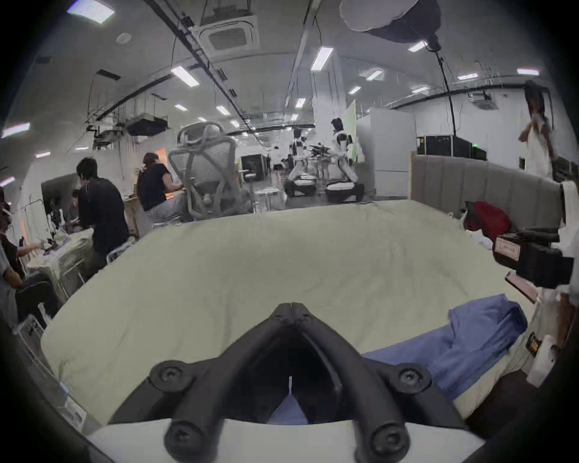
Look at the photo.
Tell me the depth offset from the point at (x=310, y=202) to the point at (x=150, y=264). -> about -268 cm
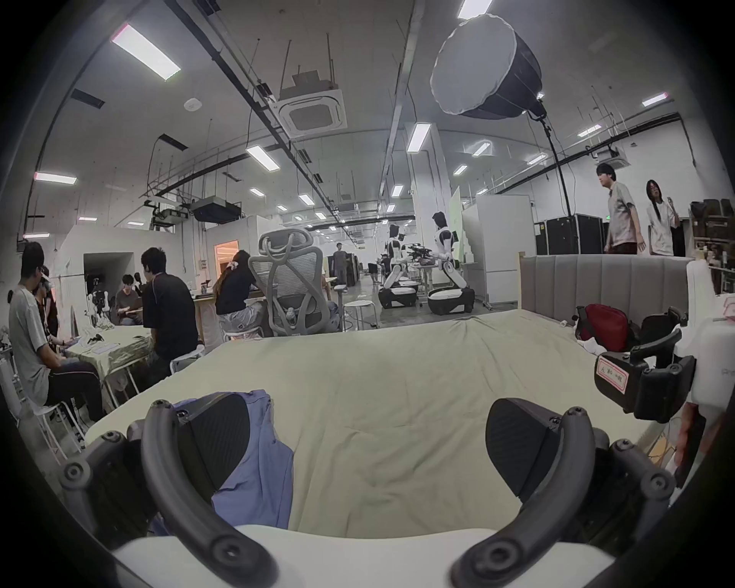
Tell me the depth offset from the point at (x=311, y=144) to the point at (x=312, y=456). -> about -513 cm
